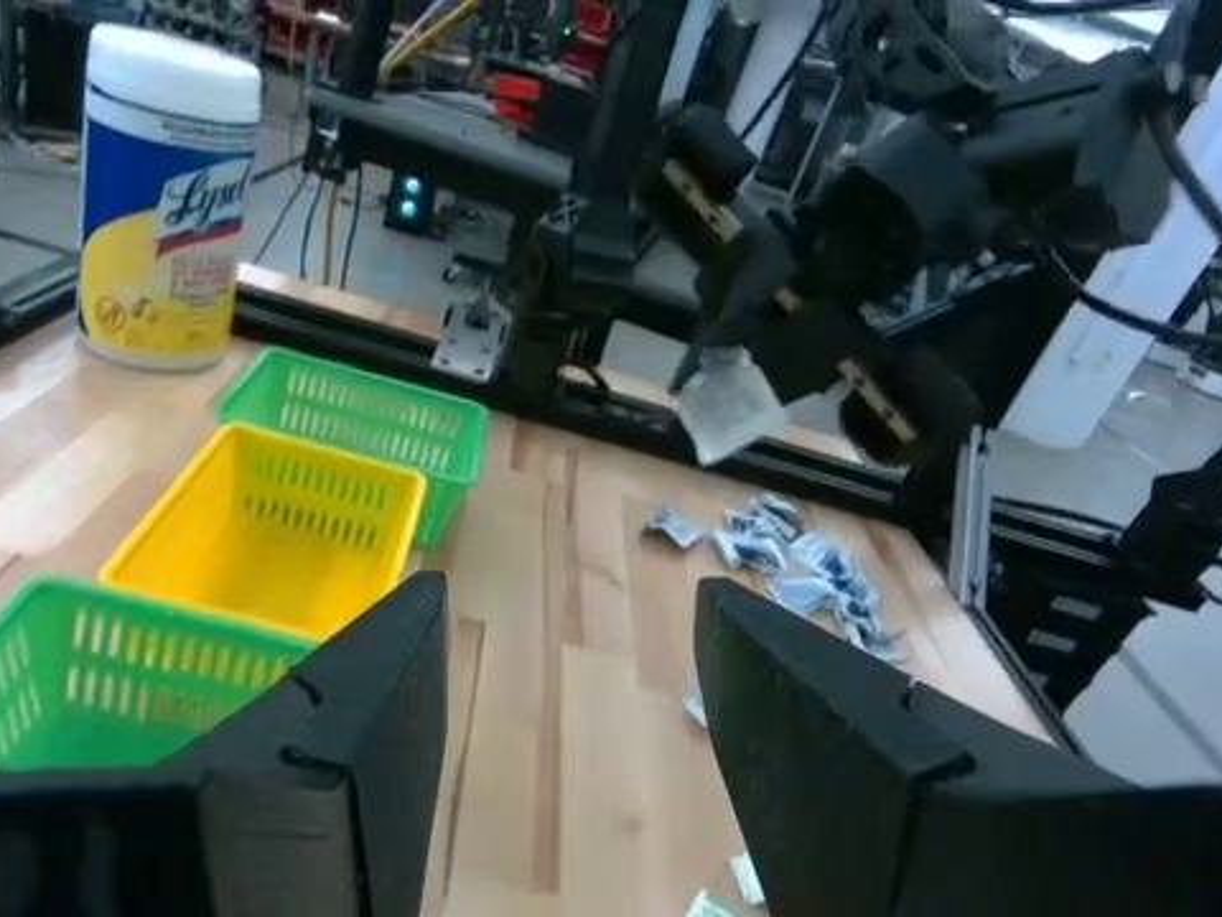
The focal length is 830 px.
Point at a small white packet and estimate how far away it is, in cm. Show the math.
Location: (734, 411)
Edges: (703, 358), (746, 445)
Size in the image = sqrt((746 - 703)^2 + (445 - 358)^2) = 97 px
Real size ≈ 4.5 cm
Distance = focal length * real size / size in the image = 830 * 4.5 / 97 = 38.5 cm
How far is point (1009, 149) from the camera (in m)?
0.348
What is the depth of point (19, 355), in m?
0.559
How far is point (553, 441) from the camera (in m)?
0.680
